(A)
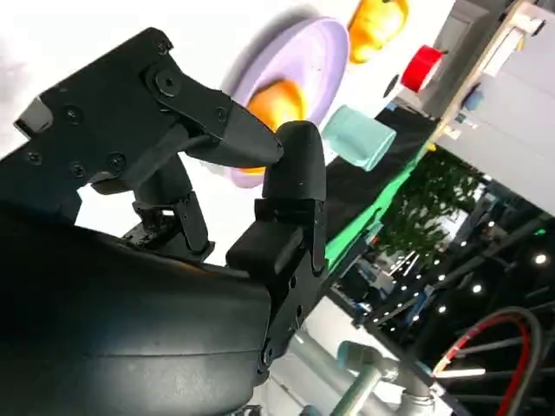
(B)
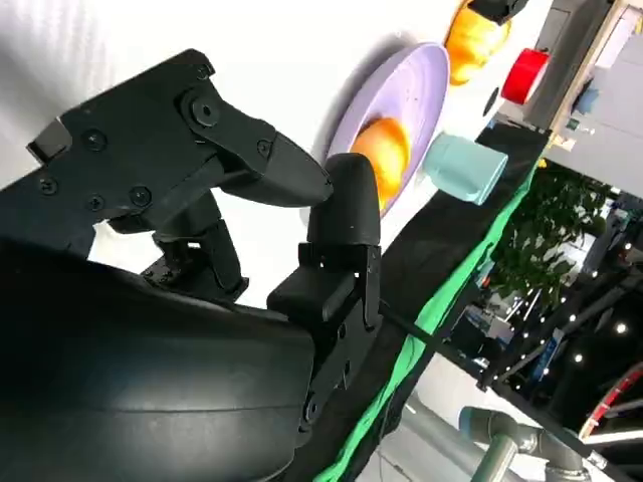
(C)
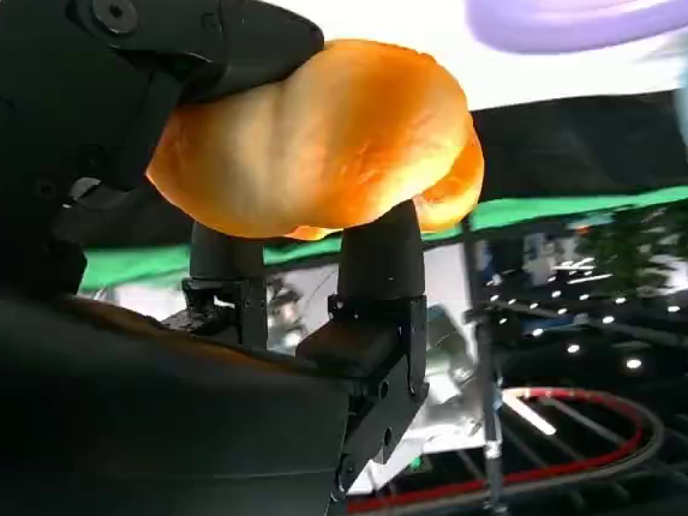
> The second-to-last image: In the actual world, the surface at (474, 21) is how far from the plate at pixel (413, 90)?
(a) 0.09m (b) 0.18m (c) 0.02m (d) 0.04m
a
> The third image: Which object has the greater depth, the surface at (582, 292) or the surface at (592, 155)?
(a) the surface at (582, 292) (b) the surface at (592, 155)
a
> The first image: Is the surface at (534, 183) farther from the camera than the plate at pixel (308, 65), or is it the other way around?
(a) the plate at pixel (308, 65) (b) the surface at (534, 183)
b
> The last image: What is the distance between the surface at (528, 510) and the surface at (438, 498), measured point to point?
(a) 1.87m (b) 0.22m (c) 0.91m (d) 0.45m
c
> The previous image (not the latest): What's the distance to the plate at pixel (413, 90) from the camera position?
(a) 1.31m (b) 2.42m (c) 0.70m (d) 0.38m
d
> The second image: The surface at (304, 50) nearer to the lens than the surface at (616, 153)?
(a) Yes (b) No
a
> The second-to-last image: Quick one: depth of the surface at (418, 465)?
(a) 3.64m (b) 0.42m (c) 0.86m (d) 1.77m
d
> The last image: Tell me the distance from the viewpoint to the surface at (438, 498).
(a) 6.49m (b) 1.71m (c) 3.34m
c
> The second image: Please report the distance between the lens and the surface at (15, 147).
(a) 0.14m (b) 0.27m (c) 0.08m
a
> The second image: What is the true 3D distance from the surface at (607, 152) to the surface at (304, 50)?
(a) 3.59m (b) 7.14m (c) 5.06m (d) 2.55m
d
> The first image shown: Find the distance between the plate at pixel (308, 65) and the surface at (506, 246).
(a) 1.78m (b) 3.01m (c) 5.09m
c
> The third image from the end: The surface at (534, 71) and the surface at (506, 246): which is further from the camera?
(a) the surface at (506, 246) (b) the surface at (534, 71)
a
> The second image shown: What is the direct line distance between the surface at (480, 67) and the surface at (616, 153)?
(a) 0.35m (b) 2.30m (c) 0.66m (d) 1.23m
b
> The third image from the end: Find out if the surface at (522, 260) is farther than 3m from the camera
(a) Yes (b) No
a
